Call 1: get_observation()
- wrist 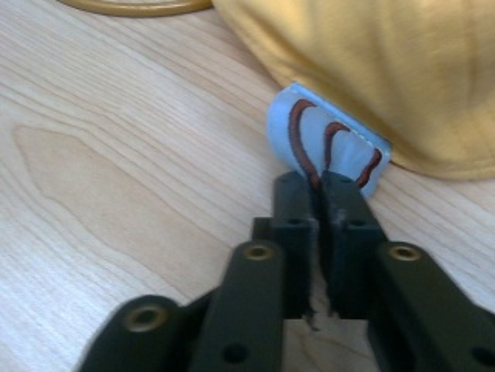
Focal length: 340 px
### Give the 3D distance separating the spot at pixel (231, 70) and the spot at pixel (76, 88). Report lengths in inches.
2.5 in.

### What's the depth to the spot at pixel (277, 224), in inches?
3.1 in.

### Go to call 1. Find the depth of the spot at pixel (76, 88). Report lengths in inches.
5.6 in.

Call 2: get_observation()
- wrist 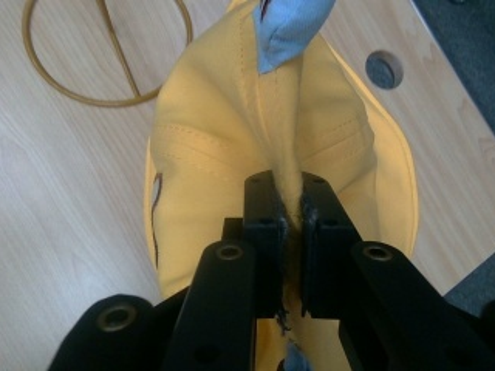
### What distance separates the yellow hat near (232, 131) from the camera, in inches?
5.0 in.

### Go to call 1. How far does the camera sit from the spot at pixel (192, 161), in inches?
5.0 in.

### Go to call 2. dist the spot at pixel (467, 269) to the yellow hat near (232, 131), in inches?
15.0 in.

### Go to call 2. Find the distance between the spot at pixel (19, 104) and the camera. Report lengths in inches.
12.3 in.

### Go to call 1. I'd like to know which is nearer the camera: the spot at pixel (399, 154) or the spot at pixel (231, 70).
The spot at pixel (399, 154).

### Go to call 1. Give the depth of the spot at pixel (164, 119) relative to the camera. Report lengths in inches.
5.3 in.

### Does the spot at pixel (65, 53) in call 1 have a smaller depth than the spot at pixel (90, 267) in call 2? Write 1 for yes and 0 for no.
1

